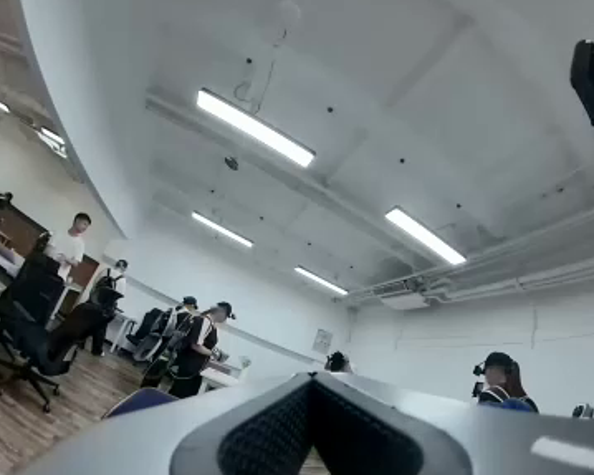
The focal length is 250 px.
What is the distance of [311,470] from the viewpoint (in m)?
2.318

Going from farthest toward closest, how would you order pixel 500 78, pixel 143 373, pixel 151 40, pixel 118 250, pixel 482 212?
1. pixel 118 250
2. pixel 143 373
3. pixel 482 212
4. pixel 151 40
5. pixel 500 78

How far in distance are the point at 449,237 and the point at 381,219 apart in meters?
1.168

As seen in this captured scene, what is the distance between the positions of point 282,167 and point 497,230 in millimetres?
3369

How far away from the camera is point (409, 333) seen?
4.489 m

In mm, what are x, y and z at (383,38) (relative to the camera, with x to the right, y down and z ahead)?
(787, -1895, 1950)

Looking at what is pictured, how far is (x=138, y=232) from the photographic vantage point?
202.13 inches

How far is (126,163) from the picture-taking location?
352.7 centimetres

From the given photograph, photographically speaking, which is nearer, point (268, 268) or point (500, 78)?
point (500, 78)

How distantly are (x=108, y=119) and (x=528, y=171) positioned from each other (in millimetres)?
5212

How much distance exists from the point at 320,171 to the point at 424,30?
7.151 feet

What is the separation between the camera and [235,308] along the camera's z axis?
18.096 feet

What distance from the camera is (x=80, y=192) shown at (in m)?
4.683

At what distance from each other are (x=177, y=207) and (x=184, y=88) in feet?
9.707

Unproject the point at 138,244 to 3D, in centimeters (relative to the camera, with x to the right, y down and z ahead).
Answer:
(-352.7, 11.7, 506.8)

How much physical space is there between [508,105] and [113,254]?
22.916 ft

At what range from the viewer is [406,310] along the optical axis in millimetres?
4924

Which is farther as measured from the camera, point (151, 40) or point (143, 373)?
point (143, 373)

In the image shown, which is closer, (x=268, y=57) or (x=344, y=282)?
(x=268, y=57)

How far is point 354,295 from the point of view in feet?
19.173

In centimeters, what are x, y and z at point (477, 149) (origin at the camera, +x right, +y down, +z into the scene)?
(208.1, -105.2, 244.0)

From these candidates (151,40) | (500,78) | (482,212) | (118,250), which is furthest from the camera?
(118,250)

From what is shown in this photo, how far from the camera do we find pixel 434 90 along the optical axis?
2.152m
